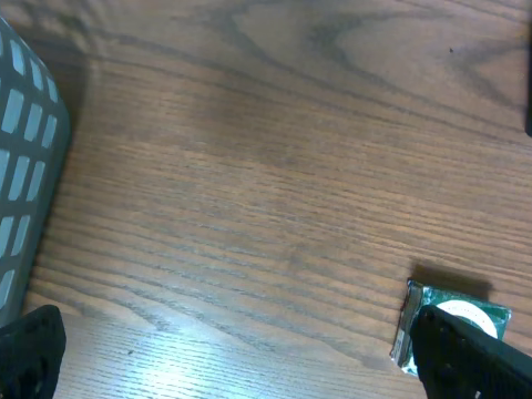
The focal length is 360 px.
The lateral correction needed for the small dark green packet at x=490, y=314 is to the right.
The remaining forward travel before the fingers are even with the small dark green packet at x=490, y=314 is 11.7cm.
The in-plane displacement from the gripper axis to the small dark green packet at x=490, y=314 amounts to 17.7cm right and 10.8cm down.
